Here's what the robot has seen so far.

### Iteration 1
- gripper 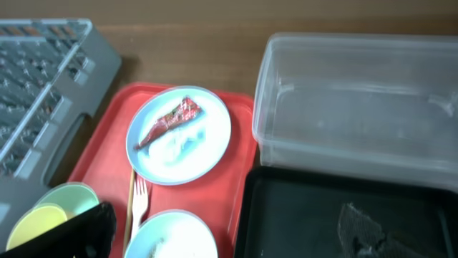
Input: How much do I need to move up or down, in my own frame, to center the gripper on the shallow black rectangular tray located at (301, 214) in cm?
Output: You need 17.5 centimeters down.

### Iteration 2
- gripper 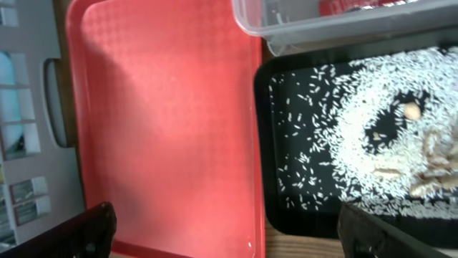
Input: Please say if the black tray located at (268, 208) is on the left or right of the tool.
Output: The black tray located at (268, 208)? right.
